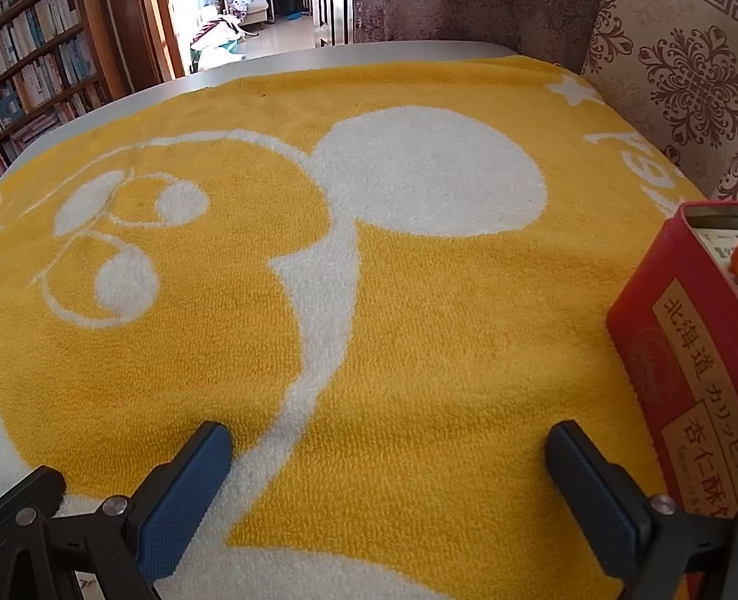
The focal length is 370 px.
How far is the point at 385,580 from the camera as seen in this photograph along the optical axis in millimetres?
82

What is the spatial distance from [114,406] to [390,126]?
0.755ft

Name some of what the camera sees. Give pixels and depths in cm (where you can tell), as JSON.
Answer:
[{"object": "red tin container", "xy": [698, 383], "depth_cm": 7.9}, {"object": "patterned curtain", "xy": [668, 55]}]

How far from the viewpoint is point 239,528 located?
0.303ft

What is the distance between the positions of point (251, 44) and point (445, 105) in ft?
11.595

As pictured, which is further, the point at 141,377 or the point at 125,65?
the point at 125,65

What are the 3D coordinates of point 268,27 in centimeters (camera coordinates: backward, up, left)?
(-318.8, 298.8, 113.1)

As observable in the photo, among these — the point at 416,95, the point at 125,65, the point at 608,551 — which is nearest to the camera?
the point at 608,551

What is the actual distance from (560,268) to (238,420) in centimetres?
14.5

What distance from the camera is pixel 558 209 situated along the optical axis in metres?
0.179

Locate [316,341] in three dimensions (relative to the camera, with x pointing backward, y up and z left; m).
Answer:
(-0.133, -0.015, 0.019)

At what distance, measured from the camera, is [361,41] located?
647 mm

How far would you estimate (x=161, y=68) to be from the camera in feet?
4.087

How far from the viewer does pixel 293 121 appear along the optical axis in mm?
252

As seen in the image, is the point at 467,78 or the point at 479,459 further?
the point at 467,78

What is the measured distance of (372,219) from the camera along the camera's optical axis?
0.574ft

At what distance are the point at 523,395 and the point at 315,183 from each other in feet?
0.491

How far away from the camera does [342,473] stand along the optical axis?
0.103m
